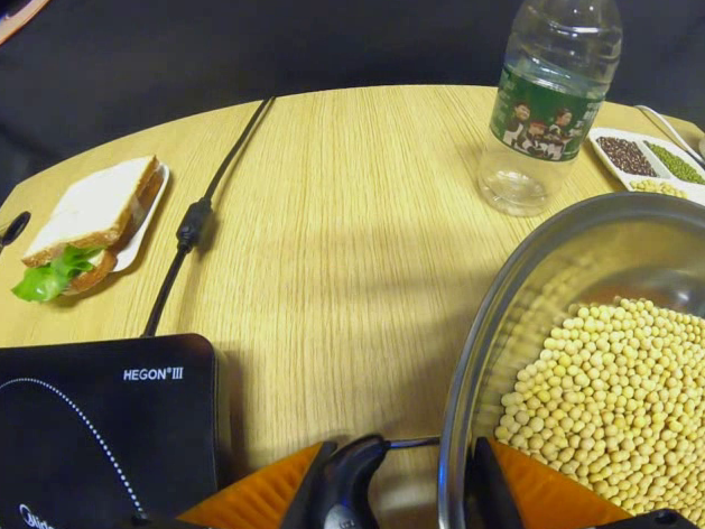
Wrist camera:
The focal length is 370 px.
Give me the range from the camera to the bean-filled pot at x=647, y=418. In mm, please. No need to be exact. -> Close to 117 mm.
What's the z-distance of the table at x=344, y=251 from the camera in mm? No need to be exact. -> It's about 217 mm away.
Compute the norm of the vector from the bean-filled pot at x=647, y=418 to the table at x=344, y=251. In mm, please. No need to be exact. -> I get 206 mm.
